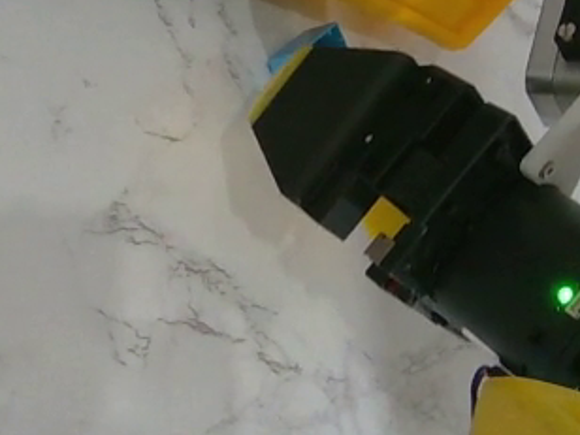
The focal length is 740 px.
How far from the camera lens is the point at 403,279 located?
0.234 meters

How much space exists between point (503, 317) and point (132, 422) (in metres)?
0.133

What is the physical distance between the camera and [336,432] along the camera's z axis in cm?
35.5

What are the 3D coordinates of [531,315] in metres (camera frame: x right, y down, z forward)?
(0.069, 0.028, 0.224)

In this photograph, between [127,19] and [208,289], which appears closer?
[127,19]

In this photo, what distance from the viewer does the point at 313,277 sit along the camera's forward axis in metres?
0.347

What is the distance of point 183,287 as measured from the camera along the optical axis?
28.6 centimetres

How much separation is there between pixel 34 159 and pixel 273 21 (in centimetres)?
14.0

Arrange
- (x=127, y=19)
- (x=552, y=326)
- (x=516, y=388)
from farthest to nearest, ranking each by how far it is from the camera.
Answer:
(x=127, y=19)
(x=552, y=326)
(x=516, y=388)

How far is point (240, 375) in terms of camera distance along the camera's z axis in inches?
12.14

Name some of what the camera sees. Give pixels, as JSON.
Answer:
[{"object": "blue lego", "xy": [296, 49]}]

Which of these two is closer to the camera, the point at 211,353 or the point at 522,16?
the point at 211,353

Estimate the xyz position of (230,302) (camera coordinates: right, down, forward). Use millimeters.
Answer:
(-25, 35, 306)

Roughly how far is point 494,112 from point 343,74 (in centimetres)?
4.9

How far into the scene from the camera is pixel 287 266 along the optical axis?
1.093 ft

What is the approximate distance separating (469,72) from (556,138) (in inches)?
9.32

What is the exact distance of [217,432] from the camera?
0.978ft

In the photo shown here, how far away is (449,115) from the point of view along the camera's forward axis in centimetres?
23.4
